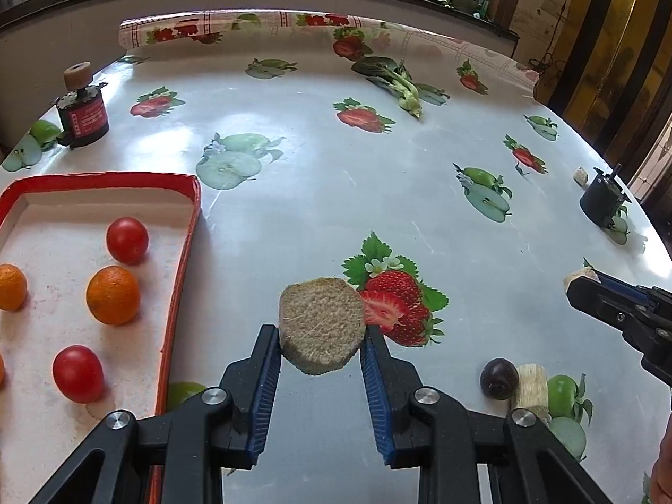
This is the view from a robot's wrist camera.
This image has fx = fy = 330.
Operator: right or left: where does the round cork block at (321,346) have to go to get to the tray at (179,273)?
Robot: Left.
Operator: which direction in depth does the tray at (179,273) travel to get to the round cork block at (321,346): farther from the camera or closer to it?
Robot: Closer.
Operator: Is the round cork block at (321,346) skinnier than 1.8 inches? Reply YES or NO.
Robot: YES.
